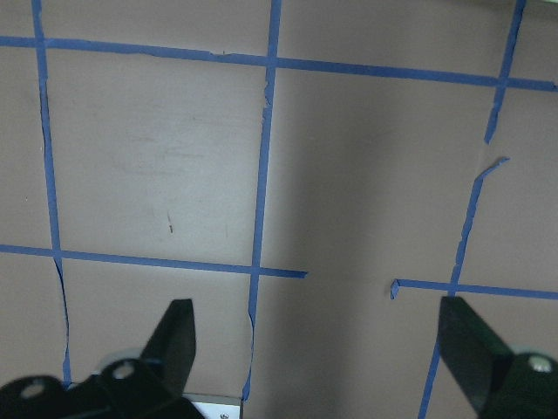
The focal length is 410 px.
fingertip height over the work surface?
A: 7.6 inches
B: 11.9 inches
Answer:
B
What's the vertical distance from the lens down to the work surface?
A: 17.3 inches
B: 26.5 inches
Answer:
A
